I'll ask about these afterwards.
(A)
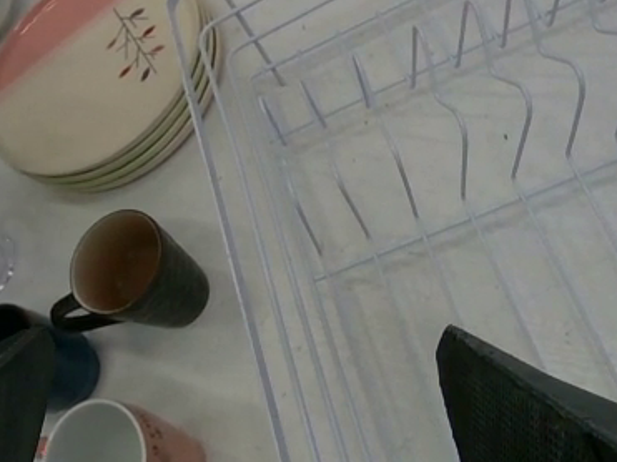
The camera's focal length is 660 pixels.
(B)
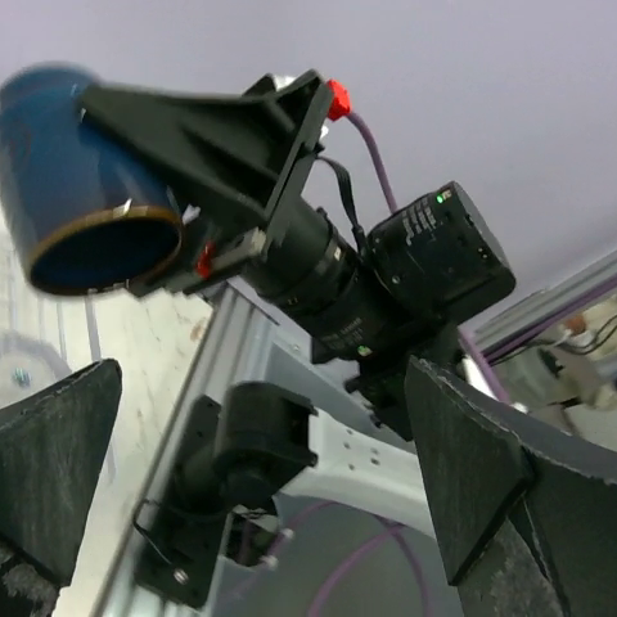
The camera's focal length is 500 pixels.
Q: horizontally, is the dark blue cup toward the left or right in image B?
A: left
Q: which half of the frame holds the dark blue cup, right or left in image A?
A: left
